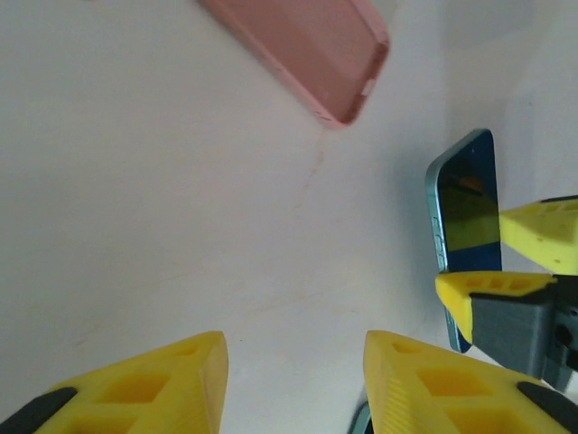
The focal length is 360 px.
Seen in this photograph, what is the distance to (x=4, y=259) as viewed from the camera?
123mm

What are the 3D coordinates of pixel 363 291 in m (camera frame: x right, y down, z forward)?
(0.048, 0.048, 0.229)

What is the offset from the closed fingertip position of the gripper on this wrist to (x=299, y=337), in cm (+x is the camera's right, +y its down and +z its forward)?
(0.4, 3.4, 10.7)

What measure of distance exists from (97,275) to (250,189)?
0.077 metres

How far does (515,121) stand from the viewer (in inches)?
13.20

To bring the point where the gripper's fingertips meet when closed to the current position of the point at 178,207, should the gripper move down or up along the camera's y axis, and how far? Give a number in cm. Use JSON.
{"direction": "up", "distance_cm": 3.9}

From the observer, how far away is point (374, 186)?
0.229 meters

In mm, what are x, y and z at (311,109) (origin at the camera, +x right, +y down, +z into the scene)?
(12, -58, 194)

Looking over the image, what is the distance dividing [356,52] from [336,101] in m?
0.035

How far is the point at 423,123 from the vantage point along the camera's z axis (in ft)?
0.836

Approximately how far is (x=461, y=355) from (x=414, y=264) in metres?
0.192

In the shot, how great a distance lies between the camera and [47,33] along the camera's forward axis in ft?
0.415

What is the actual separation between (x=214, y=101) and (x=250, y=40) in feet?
0.110

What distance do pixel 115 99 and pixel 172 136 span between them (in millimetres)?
26

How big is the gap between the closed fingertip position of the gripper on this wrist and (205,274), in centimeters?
8.4

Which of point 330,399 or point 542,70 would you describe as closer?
point 330,399

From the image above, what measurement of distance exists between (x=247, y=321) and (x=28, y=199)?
0.355 ft

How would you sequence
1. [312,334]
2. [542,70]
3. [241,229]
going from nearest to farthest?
[241,229]
[312,334]
[542,70]

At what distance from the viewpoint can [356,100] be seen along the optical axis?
211 millimetres

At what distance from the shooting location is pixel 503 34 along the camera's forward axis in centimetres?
31.4

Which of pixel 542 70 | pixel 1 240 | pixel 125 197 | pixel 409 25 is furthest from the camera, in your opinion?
pixel 542 70

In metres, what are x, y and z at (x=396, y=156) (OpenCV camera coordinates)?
(0.073, -0.040, 0.241)

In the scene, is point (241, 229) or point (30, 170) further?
point (241, 229)

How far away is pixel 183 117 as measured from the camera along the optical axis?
15.7 cm

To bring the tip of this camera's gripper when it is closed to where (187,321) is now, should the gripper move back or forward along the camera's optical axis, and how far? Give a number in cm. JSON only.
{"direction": "forward", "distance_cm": 6.9}

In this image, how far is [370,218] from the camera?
0.229 m

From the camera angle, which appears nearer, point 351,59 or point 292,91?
point 292,91
